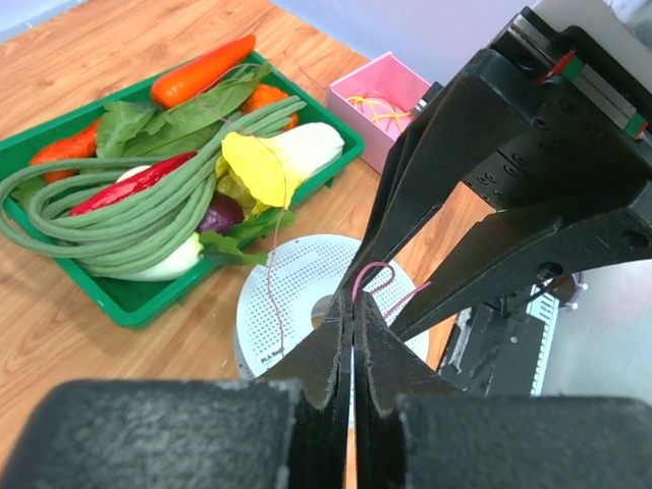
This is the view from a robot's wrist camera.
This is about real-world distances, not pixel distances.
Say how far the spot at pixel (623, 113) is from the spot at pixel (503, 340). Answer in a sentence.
I'd say 485 millimeters.
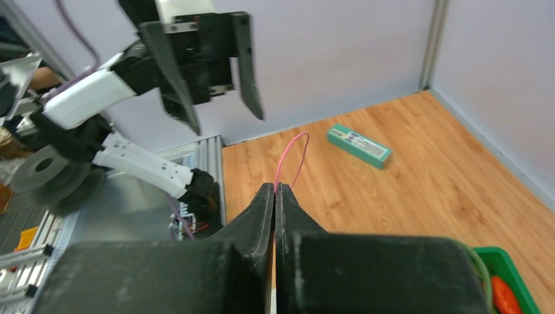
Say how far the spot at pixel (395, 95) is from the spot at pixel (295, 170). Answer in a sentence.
I'd say 477 millimeters.
